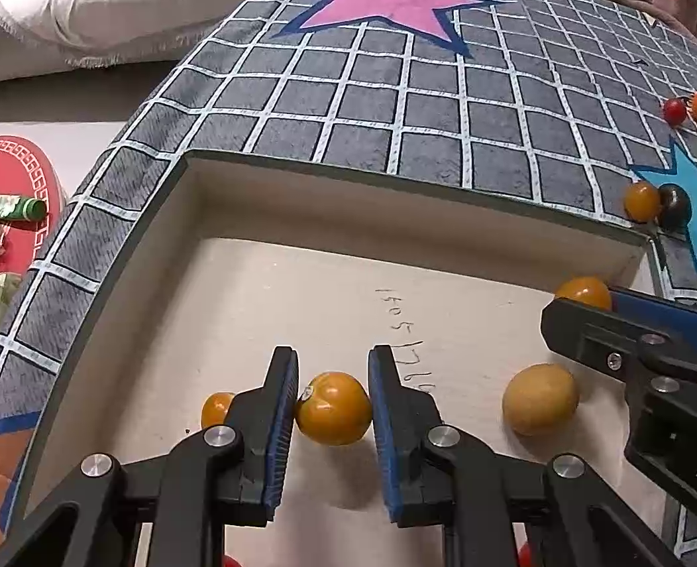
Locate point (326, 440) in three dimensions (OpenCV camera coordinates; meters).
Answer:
(-0.006, 0.045, 0.110)

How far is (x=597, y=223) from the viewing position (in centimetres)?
14.4

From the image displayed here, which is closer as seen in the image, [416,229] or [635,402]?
[635,402]

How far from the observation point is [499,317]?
15.7 cm

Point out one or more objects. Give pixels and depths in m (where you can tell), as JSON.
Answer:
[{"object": "tan round fruit", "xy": [540, 399], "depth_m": 0.118}, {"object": "small orange fruit", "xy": [216, 408]}, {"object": "orange tomato", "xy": [333, 408], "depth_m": 0.106}, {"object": "shallow white box", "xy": [197, 197], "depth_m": 0.170}]

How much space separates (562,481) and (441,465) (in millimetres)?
25

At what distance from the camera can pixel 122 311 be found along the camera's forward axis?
0.14 meters

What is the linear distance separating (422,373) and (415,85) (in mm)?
187

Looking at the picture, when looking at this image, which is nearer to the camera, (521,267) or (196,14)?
(521,267)

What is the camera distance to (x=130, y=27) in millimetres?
820

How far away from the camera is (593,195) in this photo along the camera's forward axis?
0.642 ft

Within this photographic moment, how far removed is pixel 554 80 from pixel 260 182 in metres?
0.24

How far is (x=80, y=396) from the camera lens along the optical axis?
4.58 inches

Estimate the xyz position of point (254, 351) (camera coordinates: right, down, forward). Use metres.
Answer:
(-0.035, 0.026, 0.149)

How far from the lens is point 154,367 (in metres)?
0.14

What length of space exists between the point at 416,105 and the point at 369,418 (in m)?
0.19

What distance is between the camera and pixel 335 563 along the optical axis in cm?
11.1

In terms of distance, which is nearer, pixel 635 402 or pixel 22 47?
pixel 635 402
